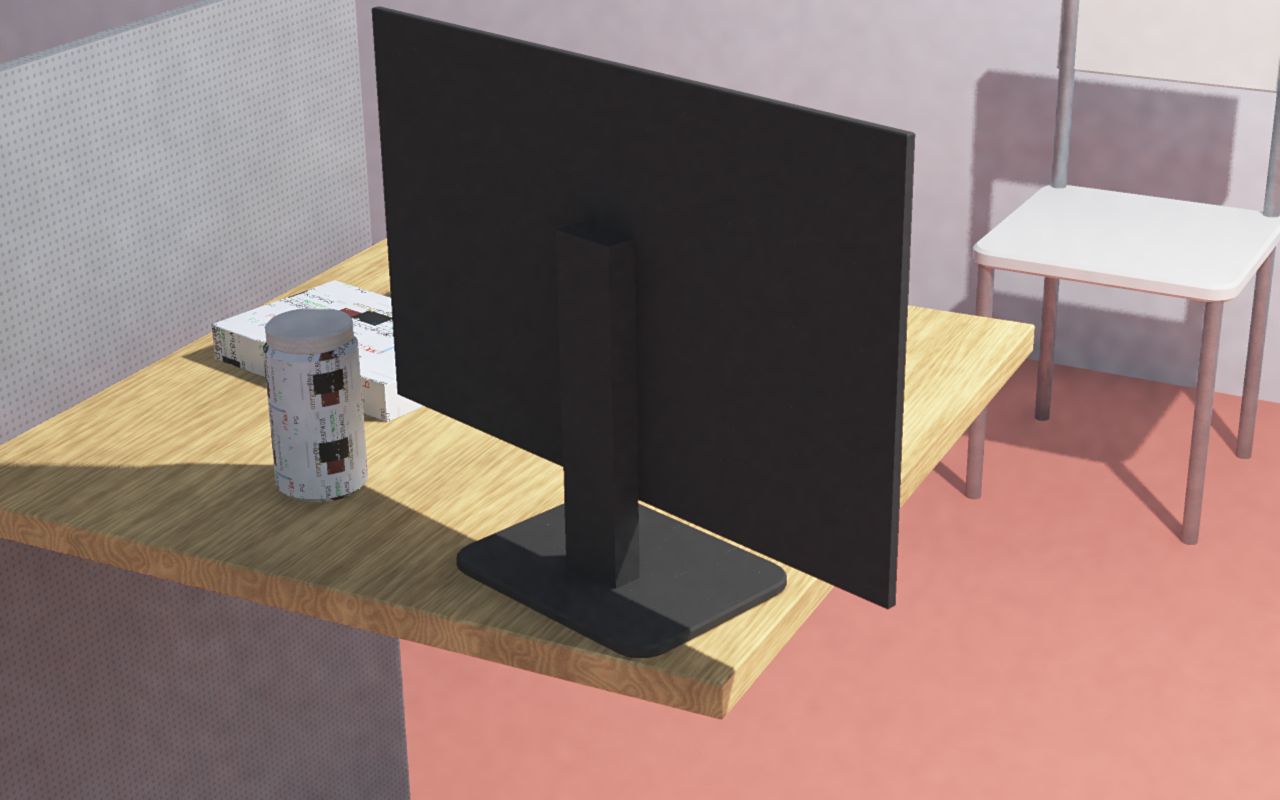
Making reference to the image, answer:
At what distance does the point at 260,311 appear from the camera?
6.505 feet

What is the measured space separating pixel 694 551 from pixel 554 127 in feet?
1.146

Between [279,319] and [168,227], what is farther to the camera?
[168,227]

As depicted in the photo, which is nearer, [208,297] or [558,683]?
[208,297]

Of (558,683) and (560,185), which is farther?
(558,683)

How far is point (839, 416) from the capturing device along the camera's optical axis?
4.345ft

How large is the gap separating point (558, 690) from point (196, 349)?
3.700ft

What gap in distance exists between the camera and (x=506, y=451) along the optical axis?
176.1 centimetres

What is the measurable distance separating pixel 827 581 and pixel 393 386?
0.577 m

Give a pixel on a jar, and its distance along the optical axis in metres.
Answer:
(315,404), 1.632 metres

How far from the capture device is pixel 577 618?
1.468 metres

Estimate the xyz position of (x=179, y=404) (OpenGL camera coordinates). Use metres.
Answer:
(-0.426, -0.004, -1.866)

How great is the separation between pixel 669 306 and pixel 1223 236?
87.03 inches

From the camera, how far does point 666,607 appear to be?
58.31 inches

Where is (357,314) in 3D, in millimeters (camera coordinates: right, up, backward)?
(-276, 84, -1971)

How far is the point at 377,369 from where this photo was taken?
1.841m

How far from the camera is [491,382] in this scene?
5.219ft

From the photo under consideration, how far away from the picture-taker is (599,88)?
55.14 inches
